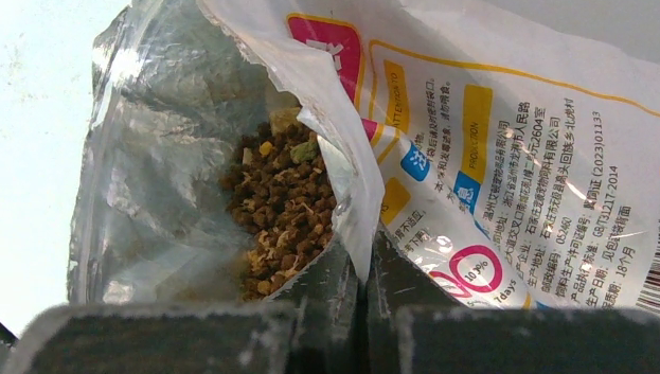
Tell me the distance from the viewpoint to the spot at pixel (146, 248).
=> 0.214 metres or so.
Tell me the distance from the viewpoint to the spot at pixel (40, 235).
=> 0.364 metres or so.
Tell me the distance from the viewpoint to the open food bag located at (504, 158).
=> 0.144 metres or so.
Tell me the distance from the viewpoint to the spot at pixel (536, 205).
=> 0.145 metres or so.
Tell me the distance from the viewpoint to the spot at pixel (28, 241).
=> 0.366 metres or so.
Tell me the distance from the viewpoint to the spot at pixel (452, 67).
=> 0.141 metres or so.
